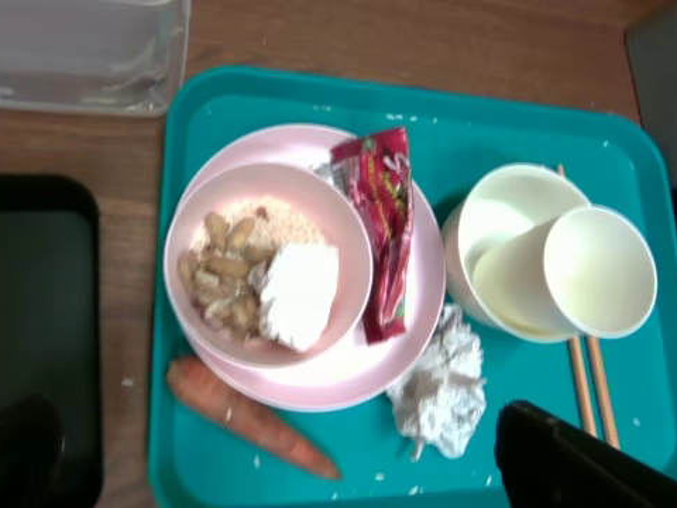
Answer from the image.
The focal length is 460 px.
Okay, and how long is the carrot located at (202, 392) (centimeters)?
11.8
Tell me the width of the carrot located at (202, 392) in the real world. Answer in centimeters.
2.2
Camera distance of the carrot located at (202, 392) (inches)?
10.2
